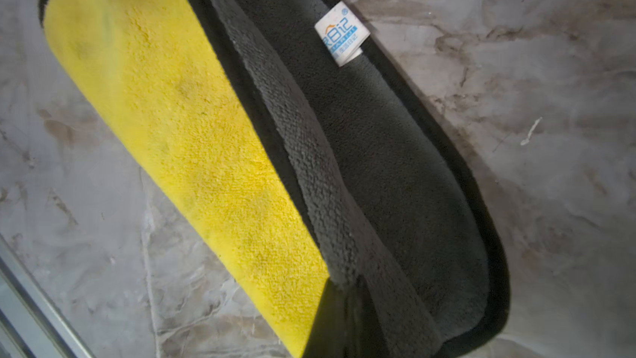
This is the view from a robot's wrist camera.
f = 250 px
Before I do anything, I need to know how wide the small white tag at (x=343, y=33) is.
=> 3.0 cm
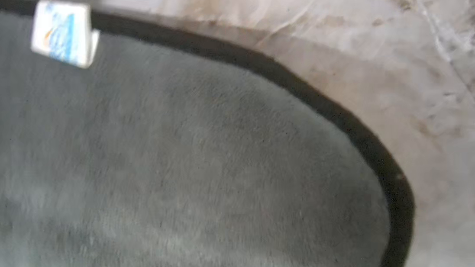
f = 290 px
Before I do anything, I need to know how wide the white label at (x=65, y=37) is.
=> 3.3 cm
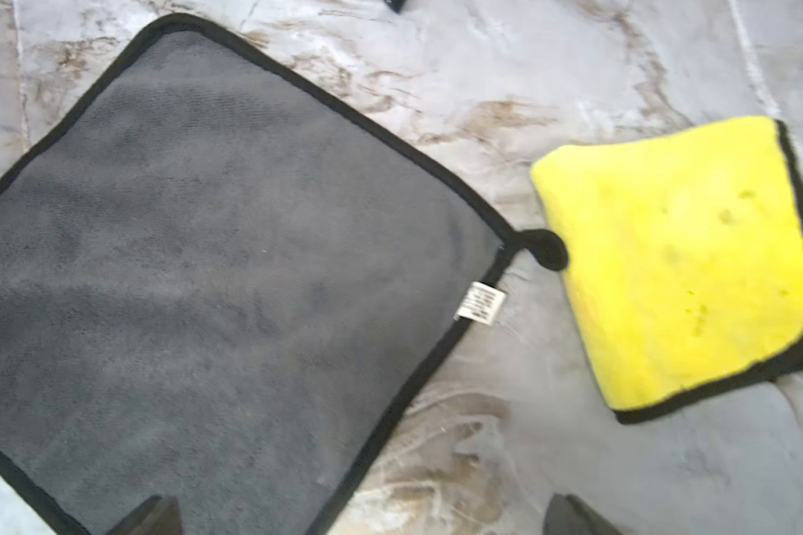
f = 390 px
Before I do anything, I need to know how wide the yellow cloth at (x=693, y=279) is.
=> 14.2 cm
